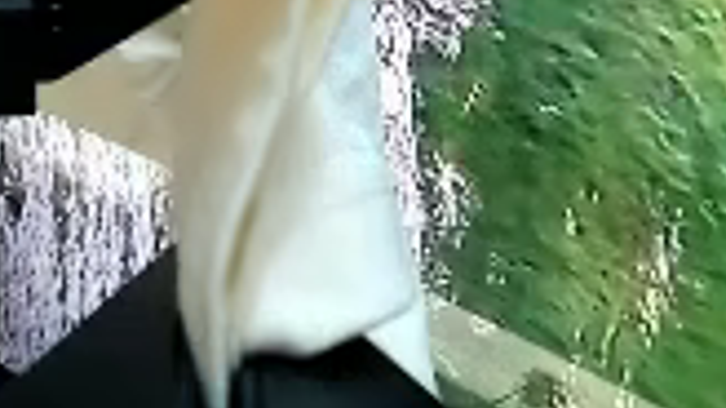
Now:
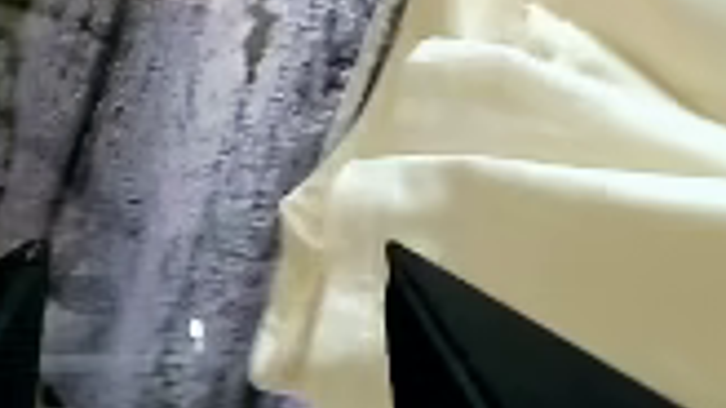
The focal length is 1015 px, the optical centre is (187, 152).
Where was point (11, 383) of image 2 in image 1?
on the gripper
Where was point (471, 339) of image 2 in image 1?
on the gripper
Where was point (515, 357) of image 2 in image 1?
on the gripper
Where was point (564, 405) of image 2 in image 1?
on the gripper
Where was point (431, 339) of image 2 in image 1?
on the gripper
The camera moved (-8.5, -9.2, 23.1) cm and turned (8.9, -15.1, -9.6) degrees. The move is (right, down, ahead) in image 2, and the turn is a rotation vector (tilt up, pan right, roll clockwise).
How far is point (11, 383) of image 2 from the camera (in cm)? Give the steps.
Match in image 1: it moves with the camera, so can't triangulate
Depth ≈ 14.6 cm
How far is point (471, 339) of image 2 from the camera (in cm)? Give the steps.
Match in image 1: it moves with the camera, so can't triangulate
Depth ≈ 12.8 cm
